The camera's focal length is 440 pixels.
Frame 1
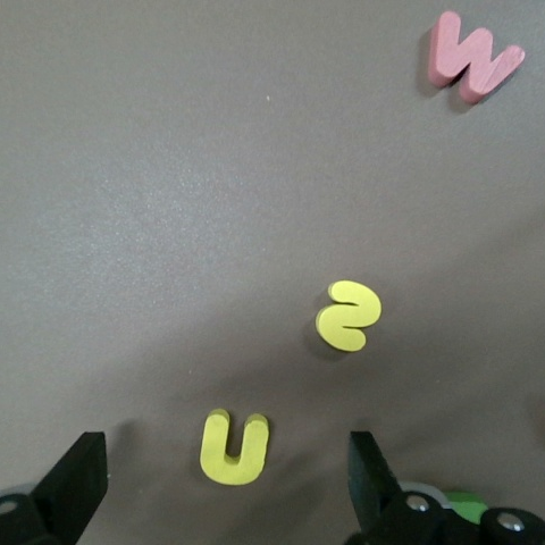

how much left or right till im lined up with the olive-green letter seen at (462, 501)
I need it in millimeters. right by 86 mm
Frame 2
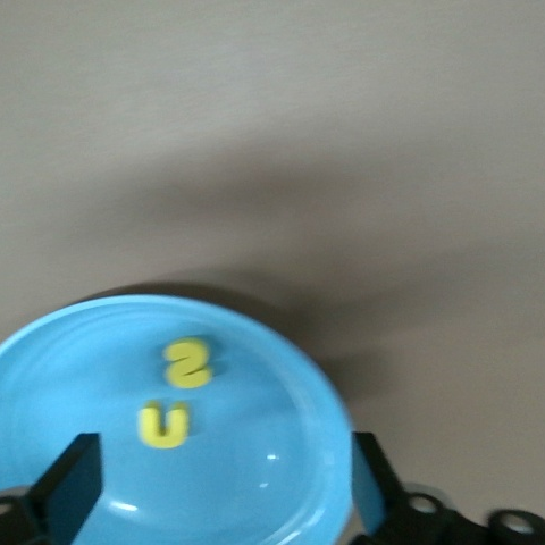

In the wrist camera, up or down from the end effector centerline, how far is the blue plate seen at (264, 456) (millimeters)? down by 38 mm
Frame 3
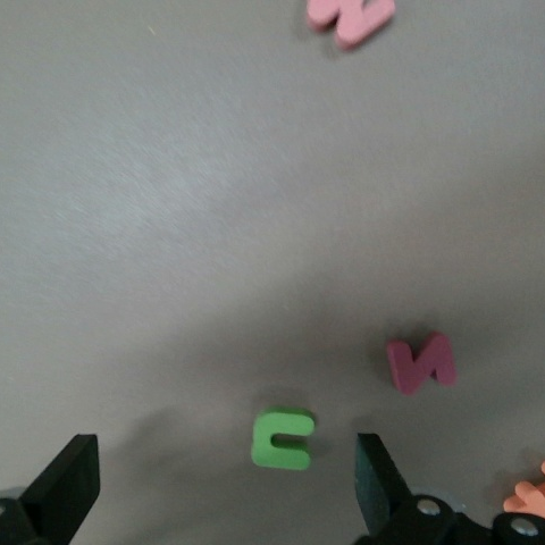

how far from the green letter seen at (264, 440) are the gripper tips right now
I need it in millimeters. 22 mm
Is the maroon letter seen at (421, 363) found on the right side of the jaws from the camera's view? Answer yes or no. yes
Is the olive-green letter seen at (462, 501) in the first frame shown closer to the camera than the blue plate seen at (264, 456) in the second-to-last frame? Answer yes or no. yes
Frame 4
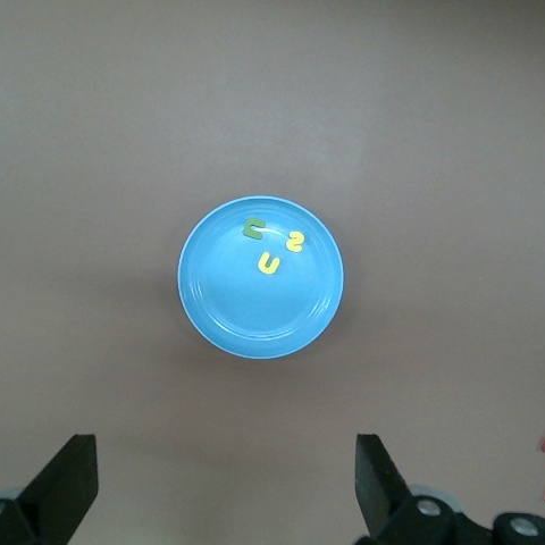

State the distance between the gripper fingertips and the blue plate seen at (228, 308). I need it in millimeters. 388 mm
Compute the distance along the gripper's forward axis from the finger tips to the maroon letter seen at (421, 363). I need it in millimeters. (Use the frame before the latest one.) 18 mm
